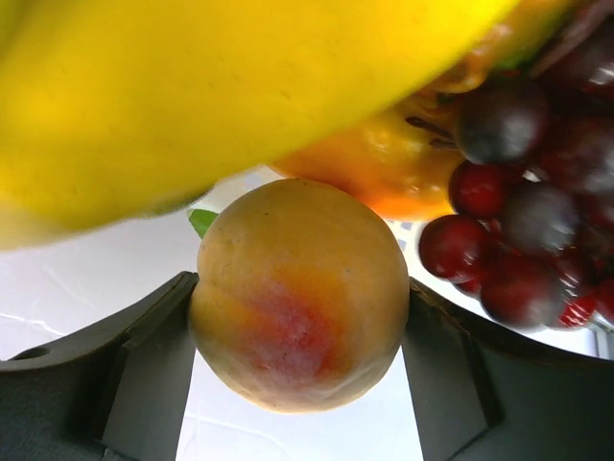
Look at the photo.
Tell me the distance from the viewpoint to the spot at <199, 343>. Tell me briefly. Around 0.114 m.
Can you tell how far the spot at <218, 392> is from the camera? Tell me briefly. The spot at <218, 392> sits about 0.221 m away.
Looking at this photo, is the spot at <579, 397> or the spot at <16, 334> farther from where the picture was taken? Tell me briefly. I'd go with the spot at <16, 334>.
How far does the camera sit from the spot at <394, 215>? Tell me briefly. About 0.143 m.
Please determine how far apart the spot at <402, 172> and the spot at <16, 334> are. Tell me briefly. Just about 0.197 m.
From the camera, how far is the spot at <395, 377>? Tell me briefly. 0.289 m.
Straight-line distance, the spot at <218, 392> to the spot at <199, 343>? Tell me briefly. The distance is about 0.125 m.
Tell me how far into the scene the spot at <402, 172> sits, measured from the camera. Tell me briefly. Roughly 0.121 m from the viewpoint.
